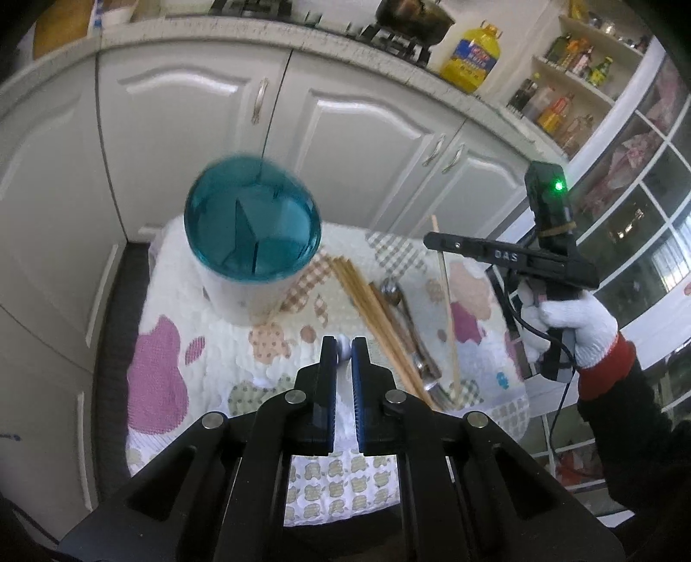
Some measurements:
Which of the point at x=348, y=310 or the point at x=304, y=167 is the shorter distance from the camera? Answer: the point at x=348, y=310
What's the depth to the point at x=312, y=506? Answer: about 19.6 centimeters
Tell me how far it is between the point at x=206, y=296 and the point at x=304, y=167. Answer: about 46.1 centimeters
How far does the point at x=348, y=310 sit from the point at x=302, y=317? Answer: about 6.3 centimeters
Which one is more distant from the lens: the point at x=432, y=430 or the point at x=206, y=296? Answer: the point at x=206, y=296
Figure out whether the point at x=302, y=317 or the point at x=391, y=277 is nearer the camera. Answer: the point at x=302, y=317
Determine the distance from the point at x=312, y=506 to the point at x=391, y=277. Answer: about 32.2 centimeters
